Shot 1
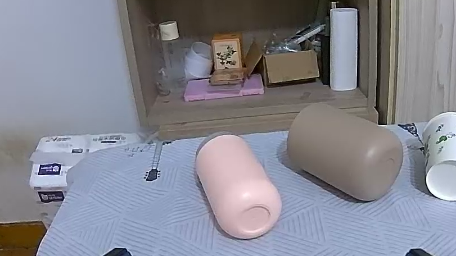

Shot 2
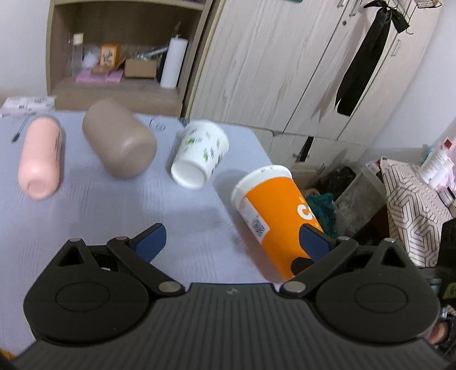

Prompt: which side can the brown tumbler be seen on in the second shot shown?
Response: Left.

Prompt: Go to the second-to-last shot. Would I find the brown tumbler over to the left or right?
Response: Right.

